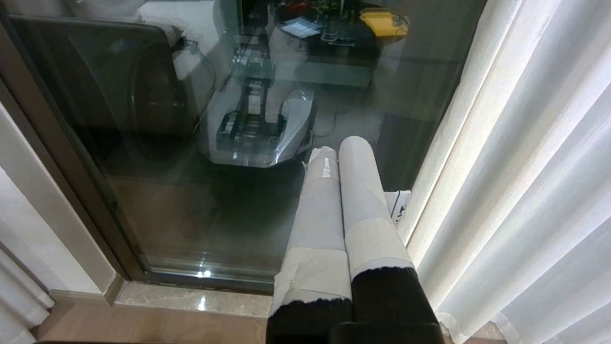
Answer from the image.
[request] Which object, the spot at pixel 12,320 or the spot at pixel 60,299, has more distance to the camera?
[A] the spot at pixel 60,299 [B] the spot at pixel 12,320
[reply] [A] the spot at pixel 60,299
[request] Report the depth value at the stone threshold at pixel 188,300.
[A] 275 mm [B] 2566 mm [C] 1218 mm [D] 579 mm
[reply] [C] 1218 mm
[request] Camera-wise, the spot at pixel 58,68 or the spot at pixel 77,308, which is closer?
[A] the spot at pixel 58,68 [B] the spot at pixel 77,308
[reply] [A] the spot at pixel 58,68
